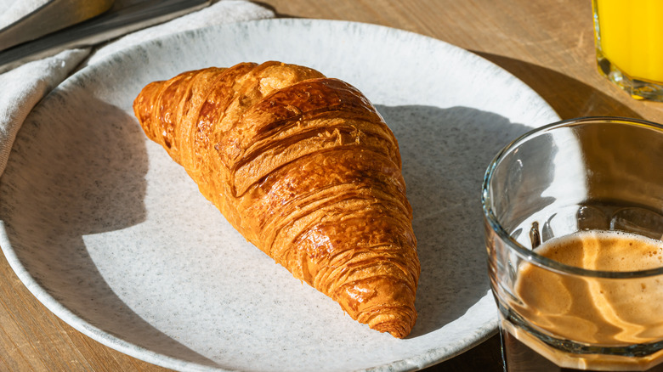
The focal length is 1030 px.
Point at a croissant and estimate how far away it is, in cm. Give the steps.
Location: (299, 178)
Opposite edges: (187, 71), (414, 288)
Size in the image = √((414 - 187)² + (288 - 71)²) = 314 px
Actual size ≈ 13.0 cm
Depth = focal length × actual size / size in the image = 1030 × 13.0 / 314 = 42.6 cm
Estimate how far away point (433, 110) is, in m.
0.519
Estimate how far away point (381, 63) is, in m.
0.543
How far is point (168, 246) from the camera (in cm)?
45.3
